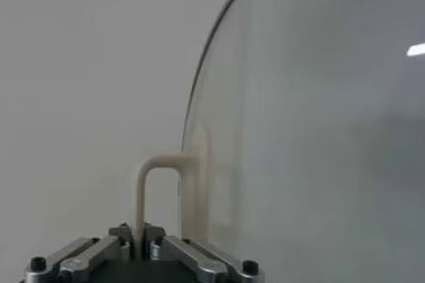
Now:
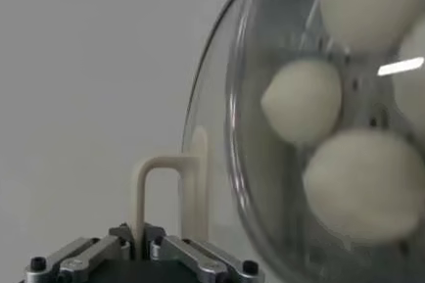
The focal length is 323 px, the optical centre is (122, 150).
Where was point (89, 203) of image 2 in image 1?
[33, 12]
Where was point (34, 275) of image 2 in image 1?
on the gripper
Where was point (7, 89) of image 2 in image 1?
out of view
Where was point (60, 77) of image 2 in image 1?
out of view
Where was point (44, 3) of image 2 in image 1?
out of view
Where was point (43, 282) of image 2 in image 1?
on the gripper
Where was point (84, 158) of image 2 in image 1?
out of view
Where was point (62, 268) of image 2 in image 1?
on the gripper
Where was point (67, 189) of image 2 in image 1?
out of view
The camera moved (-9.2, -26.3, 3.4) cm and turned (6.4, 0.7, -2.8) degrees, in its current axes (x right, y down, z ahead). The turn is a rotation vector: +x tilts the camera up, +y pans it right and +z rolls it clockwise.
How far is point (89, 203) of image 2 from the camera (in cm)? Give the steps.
Same point in image 1: (33, 12)
Lens distortion: small
Without the rotation = (33, 12) rotated by (-6.4, -0.7, 2.8) degrees = (38, 48)
Parallax in y = 48 - 203 = -155 px
Pixels from centre = 48 - 150 = -102 px
Depth = (focal length * move down - pixels from centre * move ahead) / parallax = (323 * (-26.3) - (-102) * 3.4) / (-155) = (-8494.9 - (-346.8)) / (-155) = -8148.1 / (-155) = 52.6 cm
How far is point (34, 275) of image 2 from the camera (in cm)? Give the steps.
Same point in image 1: it moves with the camera, so can't triangulate
Depth by eye ≈ 14.7 cm
